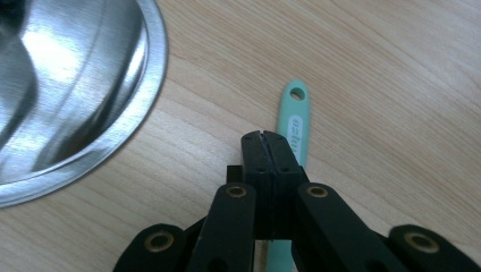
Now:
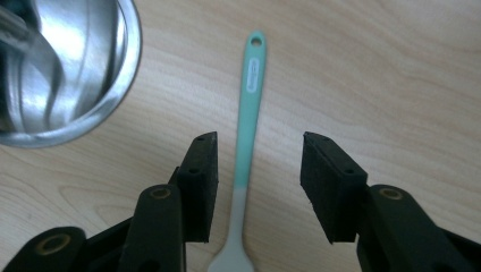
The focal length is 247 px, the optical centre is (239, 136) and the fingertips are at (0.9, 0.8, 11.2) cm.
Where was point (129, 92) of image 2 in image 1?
[130, 142]
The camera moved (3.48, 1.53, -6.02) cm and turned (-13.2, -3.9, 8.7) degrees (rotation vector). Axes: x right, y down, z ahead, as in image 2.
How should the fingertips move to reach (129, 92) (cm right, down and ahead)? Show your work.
Match in image 1: (130, 142)
Lens distortion: small
Corrected for the turn = (130, 142) rotated by (13.2, 3.9, -8.7) degrees = (146, 100)
Parallax in x = 146 - 129 = 17 px
Pixels from centre = 146 - 239 = -93 px
Depth = (focal length * move right - pixels from centre * move ahead) / parallax = (247 * 3.48 - (-93) * (-6.02)) / 17 = (859.56 - 559.86) / 17 = 299.7 / 17 = 17.6 cm
Right of the camera = (x - centre x) * depth / focal length = (129 - 239) * 17.6 / 247 = -7.8 cm
Down from the camera = (y - centre y) * depth / focal length = (92 - 136) * 17.6 / 247 = -3.1 cm
From the fingertips = (right, down, depth) - fingertips = (-7.8, -3.1, 17.6) - (0.9, 0.8, 11.2) = (-8.7, -3.9, 6.4) cm
Is that point where the fingertips would close? no
